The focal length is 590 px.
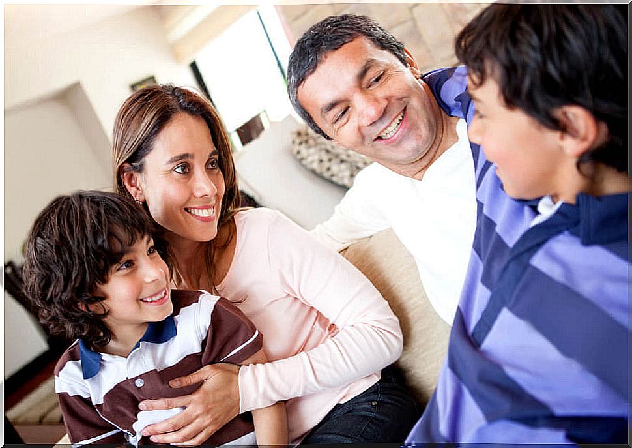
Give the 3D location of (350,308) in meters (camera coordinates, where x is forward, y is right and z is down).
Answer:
(0.92, 0.05, 0.13)

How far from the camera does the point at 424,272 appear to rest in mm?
1000

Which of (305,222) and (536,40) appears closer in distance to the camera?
(536,40)

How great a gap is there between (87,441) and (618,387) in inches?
28.7

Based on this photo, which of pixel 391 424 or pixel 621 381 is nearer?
pixel 621 381

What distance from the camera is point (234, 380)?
87 cm

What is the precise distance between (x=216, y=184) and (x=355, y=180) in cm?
31

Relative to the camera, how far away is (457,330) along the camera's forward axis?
650mm

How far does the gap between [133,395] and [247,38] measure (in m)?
0.76

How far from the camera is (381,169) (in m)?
1.07

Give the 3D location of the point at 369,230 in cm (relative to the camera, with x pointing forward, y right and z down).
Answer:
(119, 11, 1)

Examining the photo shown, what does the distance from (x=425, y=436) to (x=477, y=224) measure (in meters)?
0.26

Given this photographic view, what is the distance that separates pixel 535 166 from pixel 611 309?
0.14 metres

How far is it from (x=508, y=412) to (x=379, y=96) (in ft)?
1.59

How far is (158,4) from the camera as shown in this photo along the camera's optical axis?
4.18 feet

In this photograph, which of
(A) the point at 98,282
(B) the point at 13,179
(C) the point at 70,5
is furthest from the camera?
(B) the point at 13,179

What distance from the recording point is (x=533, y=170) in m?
0.54

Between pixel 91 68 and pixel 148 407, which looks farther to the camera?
pixel 91 68

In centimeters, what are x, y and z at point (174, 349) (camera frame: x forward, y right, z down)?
(86, -21, 18)

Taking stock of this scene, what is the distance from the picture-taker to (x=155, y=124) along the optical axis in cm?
92

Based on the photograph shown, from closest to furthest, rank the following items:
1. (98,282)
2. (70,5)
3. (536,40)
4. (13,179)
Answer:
(536,40) < (98,282) < (70,5) < (13,179)

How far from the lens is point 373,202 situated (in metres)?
1.09

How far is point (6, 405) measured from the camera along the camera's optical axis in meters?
2.50
